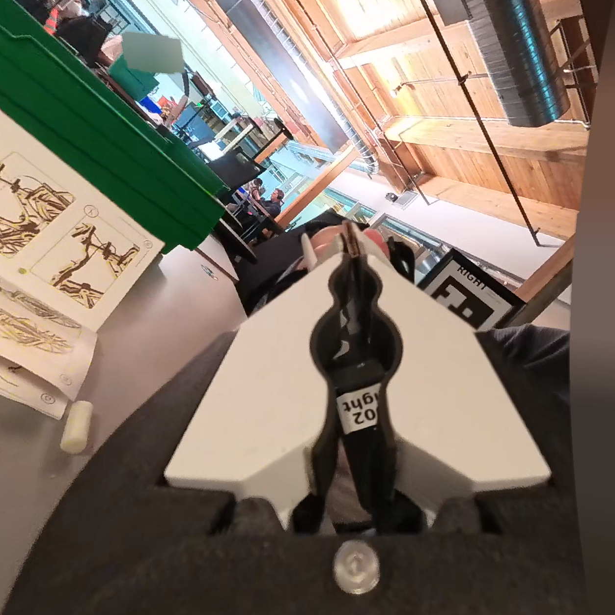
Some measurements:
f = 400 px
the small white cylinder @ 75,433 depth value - 195 mm
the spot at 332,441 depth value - 73 mm
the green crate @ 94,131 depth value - 407 mm
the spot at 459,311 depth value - 969 mm
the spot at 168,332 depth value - 375 mm
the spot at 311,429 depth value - 73 mm
